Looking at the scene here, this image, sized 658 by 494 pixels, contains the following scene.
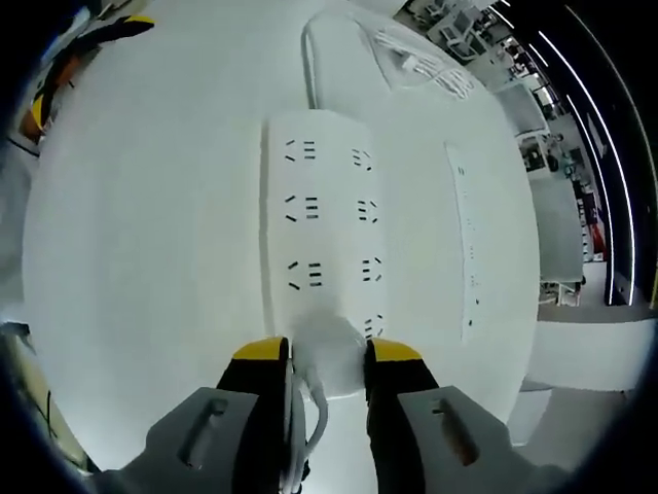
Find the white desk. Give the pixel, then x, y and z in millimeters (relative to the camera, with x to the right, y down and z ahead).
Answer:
(155,258), at (-131, 10, 128)

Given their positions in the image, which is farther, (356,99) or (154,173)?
(356,99)

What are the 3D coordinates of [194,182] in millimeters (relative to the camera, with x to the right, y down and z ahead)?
(-105, -50, 145)

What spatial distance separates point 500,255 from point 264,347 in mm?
424

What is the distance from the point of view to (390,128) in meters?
0.224

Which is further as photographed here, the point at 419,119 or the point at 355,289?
the point at 419,119

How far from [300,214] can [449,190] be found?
22.2 centimetres

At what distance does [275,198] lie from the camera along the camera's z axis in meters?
0.147

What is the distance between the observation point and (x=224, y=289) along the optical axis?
0.491ft

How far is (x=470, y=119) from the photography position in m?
0.337

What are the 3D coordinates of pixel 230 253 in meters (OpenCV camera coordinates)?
(-0.073, 0.006, 0.154)

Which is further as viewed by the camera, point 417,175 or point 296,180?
point 417,175

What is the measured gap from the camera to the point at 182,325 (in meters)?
0.132

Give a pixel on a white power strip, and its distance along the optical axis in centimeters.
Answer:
(327, 221), 14.7 centimeters

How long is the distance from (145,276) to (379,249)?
0.187 m

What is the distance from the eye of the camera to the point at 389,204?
0.206m

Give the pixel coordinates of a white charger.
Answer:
[331, 345]

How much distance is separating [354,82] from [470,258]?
285 mm

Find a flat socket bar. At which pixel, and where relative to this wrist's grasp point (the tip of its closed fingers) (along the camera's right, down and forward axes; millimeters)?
(467, 237), offset (188, -67, 136)

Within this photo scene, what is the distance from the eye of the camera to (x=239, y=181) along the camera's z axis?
160 millimetres

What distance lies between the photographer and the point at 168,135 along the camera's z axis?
134mm
